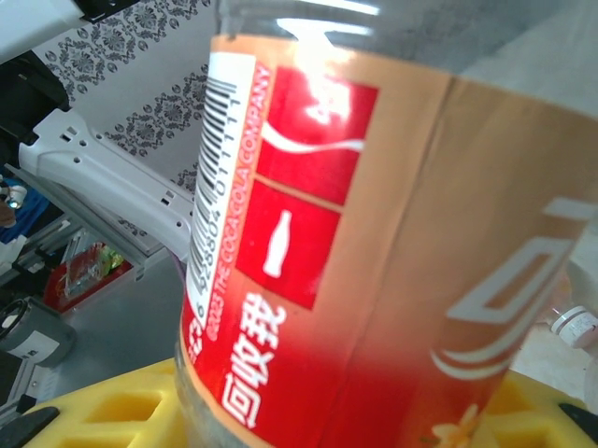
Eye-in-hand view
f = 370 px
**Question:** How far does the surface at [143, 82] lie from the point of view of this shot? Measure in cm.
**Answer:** 58.7

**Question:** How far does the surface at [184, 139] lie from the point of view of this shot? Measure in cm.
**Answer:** 66.1

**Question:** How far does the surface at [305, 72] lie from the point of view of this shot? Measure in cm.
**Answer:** 4.8

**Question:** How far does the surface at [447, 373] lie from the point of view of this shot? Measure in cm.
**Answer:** 5.2

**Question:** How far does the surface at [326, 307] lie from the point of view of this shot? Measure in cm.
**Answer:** 5.1

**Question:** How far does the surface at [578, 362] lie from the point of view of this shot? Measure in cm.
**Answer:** 30.2

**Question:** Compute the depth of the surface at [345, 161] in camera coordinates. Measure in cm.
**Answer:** 4.8

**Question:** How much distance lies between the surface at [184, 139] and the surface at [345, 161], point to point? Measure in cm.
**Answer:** 66.6

